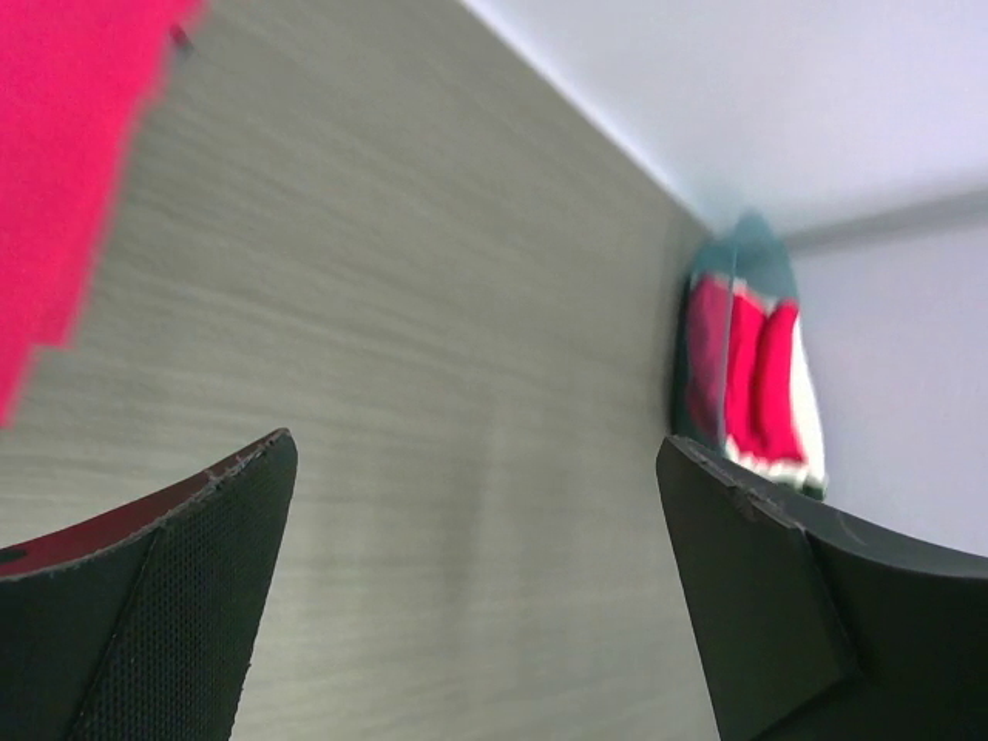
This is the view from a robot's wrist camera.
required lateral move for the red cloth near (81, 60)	left
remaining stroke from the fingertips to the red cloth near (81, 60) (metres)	0.229
